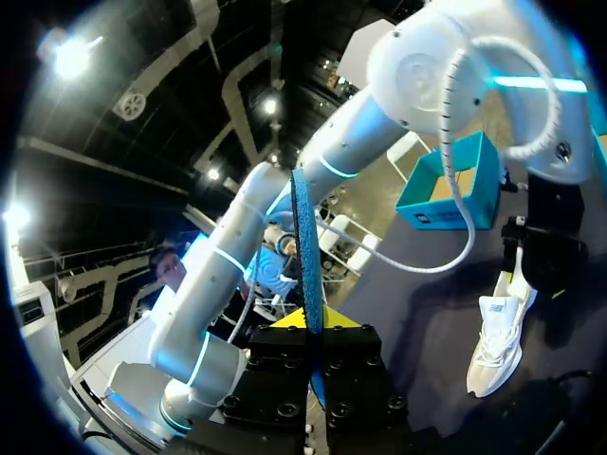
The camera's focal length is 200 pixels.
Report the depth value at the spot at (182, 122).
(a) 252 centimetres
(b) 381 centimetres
b
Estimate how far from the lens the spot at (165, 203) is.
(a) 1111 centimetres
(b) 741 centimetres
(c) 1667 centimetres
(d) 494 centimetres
d
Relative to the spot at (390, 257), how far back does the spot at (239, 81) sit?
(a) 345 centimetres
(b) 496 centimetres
a
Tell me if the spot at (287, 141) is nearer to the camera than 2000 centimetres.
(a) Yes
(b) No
a
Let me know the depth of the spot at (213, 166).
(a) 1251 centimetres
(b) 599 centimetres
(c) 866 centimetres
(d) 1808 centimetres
b
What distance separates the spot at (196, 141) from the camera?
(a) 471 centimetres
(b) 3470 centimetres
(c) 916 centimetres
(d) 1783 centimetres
a
